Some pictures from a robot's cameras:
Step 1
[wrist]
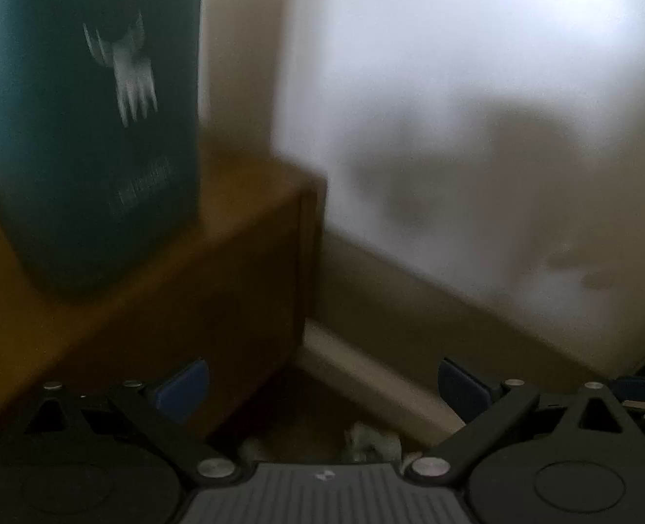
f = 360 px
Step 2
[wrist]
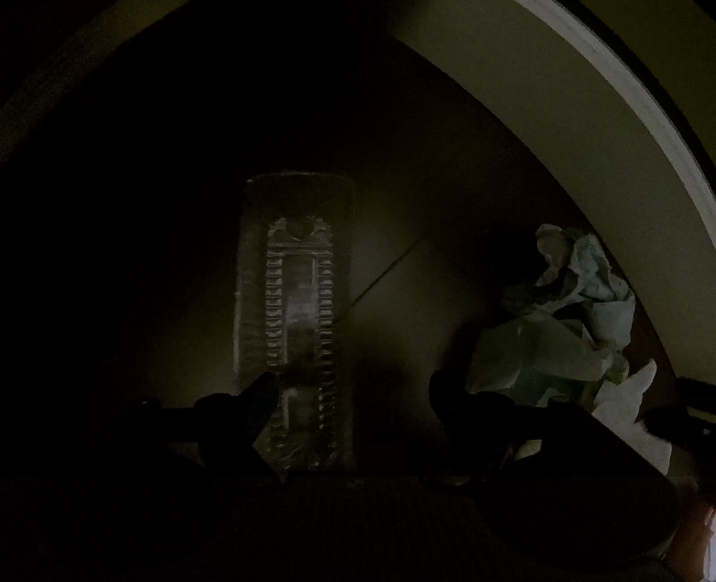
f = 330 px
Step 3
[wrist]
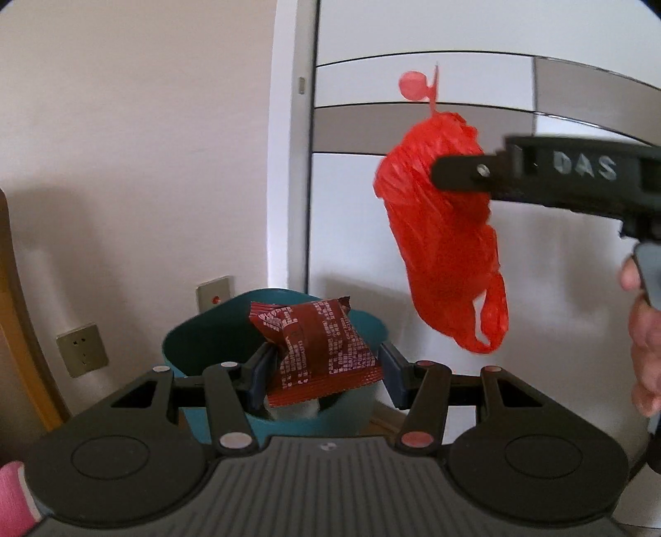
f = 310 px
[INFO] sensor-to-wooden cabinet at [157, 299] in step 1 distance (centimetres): 31.4
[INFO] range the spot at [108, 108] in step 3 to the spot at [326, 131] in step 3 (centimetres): 43.5
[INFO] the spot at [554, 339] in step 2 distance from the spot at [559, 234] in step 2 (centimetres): 7.0
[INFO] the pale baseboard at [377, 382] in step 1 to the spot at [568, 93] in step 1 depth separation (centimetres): 40.8
